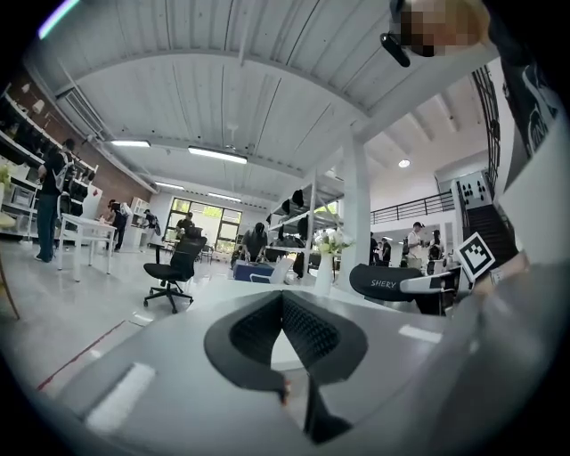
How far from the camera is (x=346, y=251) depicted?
146.9 centimetres

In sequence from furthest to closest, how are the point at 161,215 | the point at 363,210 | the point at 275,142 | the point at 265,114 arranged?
the point at 161,215
the point at 275,142
the point at 265,114
the point at 363,210

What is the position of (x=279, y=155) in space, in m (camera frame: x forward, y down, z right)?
(2.837, -1.593, -0.099)

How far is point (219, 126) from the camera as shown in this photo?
2.074 m

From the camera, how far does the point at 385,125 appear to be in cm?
131.0

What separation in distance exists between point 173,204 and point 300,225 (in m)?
5.503

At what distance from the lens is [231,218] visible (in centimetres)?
497.4

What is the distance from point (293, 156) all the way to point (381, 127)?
6.003 ft

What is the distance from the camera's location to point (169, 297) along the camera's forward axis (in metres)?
1.342

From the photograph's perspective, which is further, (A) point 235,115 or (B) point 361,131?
(A) point 235,115

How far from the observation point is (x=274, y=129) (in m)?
2.114

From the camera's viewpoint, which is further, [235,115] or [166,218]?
[166,218]

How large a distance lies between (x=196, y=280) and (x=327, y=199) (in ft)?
11.144

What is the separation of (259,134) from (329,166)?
152.6cm

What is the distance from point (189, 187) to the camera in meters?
4.480

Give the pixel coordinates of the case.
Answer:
(387,282)

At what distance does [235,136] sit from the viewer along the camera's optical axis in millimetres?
2334

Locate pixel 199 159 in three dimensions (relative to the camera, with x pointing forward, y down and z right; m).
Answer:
(3.166, -1.831, -2.318)
